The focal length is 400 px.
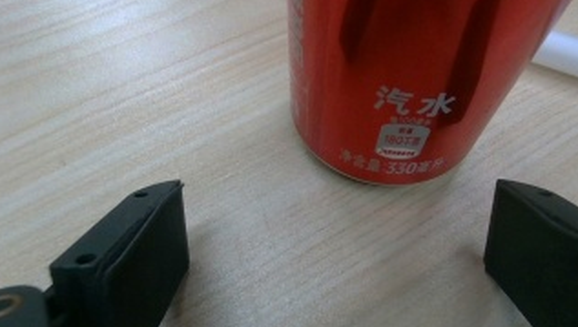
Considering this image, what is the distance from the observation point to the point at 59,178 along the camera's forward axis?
116mm

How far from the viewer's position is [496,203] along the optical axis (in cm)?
8.3

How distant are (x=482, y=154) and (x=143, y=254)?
0.323ft

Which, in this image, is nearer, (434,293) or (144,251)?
(144,251)

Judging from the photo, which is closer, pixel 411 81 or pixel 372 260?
pixel 411 81

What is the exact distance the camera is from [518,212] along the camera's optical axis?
76mm

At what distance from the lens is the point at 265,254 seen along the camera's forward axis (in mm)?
103

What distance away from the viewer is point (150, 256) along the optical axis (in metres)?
0.072

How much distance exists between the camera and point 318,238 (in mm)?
105

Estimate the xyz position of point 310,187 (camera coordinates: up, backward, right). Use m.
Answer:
(-0.007, -0.113, 0.006)

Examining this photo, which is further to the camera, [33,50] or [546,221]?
[33,50]

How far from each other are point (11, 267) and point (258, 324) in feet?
0.214

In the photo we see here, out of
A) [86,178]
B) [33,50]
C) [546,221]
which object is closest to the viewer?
[546,221]

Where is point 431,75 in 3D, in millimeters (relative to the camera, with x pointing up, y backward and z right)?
(17, -74, 27)

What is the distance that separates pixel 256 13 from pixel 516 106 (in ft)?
0.321

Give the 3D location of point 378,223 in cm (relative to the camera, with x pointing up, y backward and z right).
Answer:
(-1.6, -10.6, 2.5)

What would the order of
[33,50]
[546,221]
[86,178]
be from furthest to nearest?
[33,50], [86,178], [546,221]

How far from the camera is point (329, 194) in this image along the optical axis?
0.111m

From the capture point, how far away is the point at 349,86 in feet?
0.274

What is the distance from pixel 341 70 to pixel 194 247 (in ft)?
0.194

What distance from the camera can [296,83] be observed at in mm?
101

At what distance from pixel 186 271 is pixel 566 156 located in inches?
4.54

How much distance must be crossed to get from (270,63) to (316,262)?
0.071m
